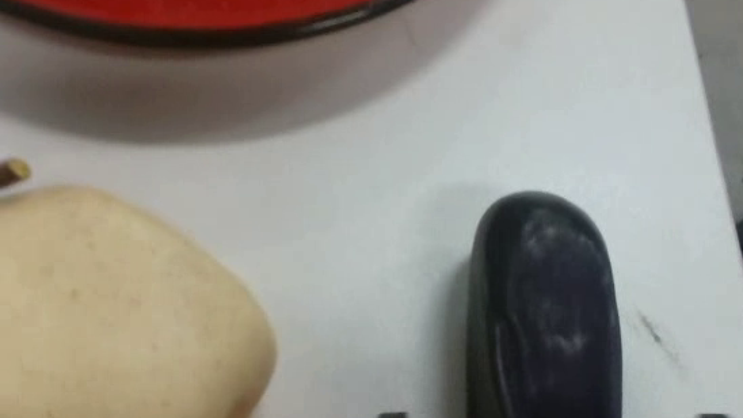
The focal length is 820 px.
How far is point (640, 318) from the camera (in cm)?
25.1
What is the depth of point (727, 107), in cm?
96.7
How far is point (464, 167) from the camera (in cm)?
26.0
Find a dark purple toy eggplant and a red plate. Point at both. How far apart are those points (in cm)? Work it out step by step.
Dark purple toy eggplant: at (544, 341), depth: about 21.6 cm
Red plate: at (155, 2), depth: about 26.1 cm
Difference in the image plane: about 15.7 cm
Depth difference = 26.1 - 21.6 = 4.5 cm
Straight-line distance = sqrt(difference in the image plane^2 + depth difference^2) = sqrt(15.7^2 + 4.5^2) = 16.3 cm
